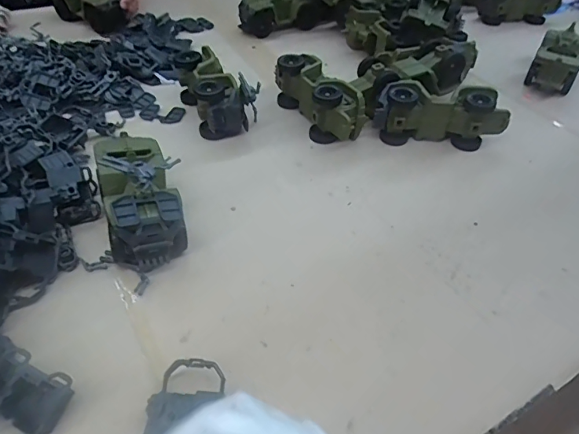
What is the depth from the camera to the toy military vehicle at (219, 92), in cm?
71.8
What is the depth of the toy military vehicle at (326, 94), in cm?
71.2
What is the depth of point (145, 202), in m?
0.473
